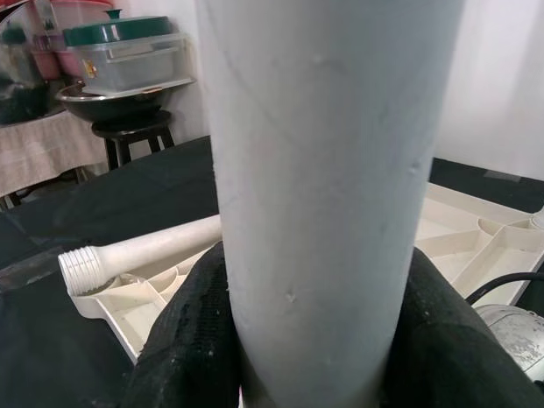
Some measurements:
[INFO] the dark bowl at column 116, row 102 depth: 36in
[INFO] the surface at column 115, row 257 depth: 15in
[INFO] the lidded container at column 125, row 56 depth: 35in
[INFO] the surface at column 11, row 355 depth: 14in
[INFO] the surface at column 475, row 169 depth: 25in
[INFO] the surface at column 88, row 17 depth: 40in
